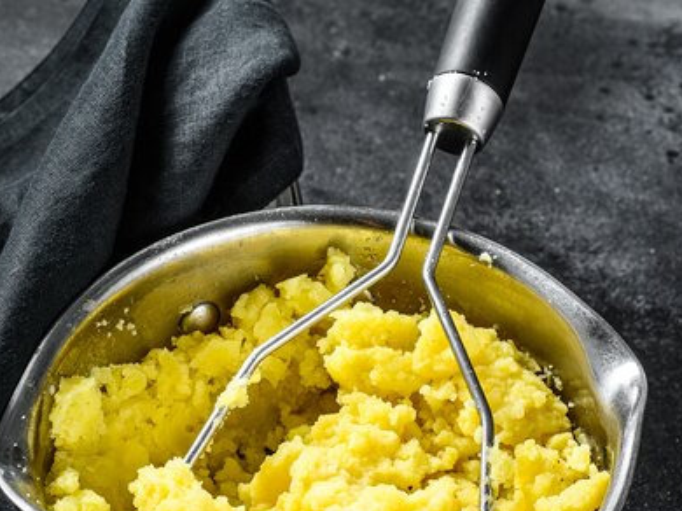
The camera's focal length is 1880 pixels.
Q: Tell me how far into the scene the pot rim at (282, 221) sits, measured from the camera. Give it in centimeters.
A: 53.4 centimeters
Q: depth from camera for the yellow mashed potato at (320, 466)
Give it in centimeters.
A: 49.6 centimeters
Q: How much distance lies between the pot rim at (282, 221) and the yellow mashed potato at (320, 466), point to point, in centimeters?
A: 7.8 centimeters
